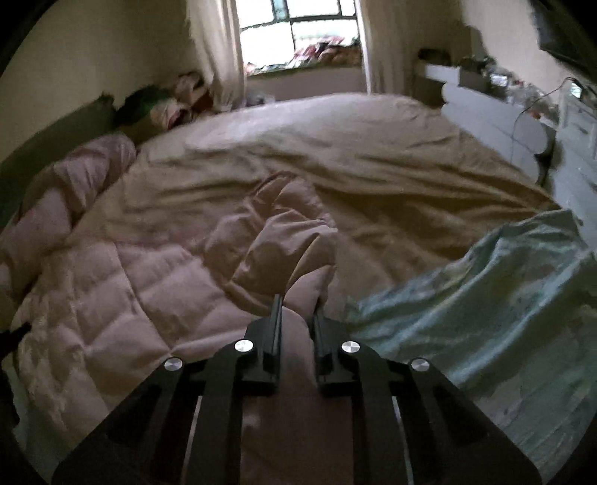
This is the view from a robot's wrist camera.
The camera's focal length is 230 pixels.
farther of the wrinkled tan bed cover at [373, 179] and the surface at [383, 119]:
the surface at [383, 119]
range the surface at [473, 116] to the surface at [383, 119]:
106.9 centimetres
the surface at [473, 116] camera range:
101.1 centimetres
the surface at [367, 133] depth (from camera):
56.0 centimetres
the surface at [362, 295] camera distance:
23.1 centimetres
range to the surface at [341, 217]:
32.7 centimetres
